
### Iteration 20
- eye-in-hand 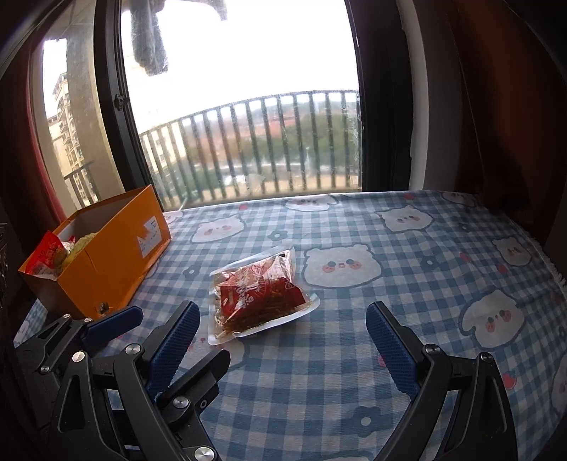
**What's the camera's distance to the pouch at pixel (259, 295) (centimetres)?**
22.3 cm

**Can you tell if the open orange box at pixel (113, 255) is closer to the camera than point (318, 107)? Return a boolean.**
true


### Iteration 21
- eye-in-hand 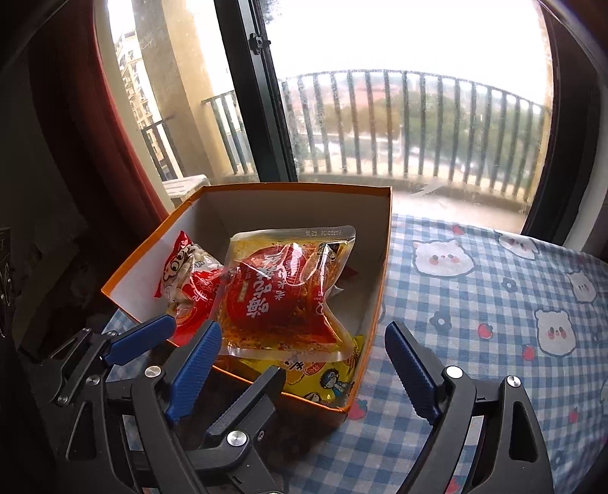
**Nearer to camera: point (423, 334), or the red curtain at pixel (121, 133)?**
point (423, 334)

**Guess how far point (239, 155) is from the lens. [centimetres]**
228.3 cm

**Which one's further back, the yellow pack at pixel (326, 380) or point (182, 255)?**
point (182, 255)

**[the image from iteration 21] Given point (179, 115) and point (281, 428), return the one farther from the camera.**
point (179, 115)

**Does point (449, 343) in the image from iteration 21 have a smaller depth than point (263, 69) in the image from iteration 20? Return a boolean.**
true

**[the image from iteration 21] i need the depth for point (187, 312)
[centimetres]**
21.5 cm

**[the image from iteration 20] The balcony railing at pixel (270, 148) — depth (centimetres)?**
59.1 cm

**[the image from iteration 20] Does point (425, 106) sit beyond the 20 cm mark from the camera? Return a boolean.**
true

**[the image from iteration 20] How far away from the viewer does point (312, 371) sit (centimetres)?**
16.9 cm

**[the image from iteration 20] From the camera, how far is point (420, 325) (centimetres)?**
18.1 cm

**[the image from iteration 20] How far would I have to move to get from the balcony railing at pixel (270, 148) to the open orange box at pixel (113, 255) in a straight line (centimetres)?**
50.3 cm

